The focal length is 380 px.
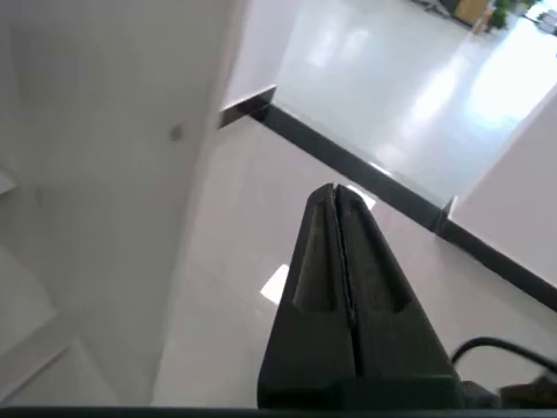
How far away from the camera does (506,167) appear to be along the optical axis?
0.92 meters

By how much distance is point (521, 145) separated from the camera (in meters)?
0.88

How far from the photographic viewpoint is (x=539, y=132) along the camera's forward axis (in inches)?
33.51

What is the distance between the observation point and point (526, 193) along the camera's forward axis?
0.93 m

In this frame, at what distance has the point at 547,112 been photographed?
0.83 m

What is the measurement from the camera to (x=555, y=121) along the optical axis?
2.701 ft

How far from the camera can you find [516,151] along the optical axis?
894 mm

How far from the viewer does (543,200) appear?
91.2 centimetres
